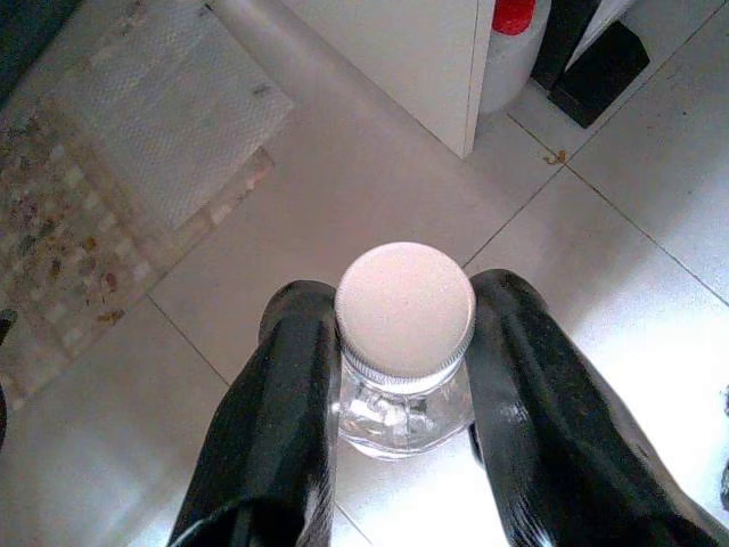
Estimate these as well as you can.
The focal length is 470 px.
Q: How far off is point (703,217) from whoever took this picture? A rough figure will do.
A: 61cm
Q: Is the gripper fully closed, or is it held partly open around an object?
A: Partly open, around an object.
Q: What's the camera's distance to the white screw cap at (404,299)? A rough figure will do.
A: 9cm
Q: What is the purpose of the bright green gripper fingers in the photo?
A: The gripper fingers are black rather than bright green, and they are holding a clear container.
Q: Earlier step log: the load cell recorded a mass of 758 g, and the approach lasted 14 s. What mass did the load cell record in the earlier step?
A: The load cell recorded a mass of 758 g.
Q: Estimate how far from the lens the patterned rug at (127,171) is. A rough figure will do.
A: 78cm
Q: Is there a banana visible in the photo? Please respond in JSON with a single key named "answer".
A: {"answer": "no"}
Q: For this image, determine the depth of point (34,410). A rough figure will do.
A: 81cm
